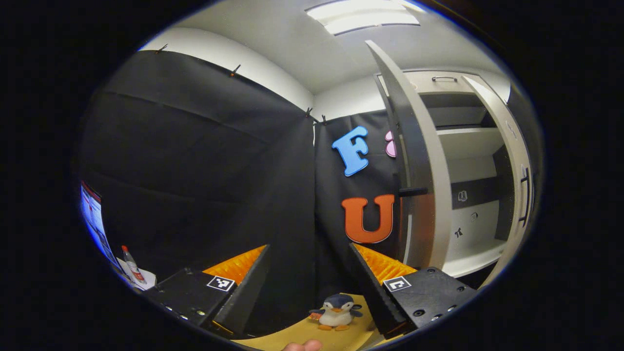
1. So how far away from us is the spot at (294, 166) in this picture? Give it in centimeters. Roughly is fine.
89
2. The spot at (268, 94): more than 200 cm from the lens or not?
no
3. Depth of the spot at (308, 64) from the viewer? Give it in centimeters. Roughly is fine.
124
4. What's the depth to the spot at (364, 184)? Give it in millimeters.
898
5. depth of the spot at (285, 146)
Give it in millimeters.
844
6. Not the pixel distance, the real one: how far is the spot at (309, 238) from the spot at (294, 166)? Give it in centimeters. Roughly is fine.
50
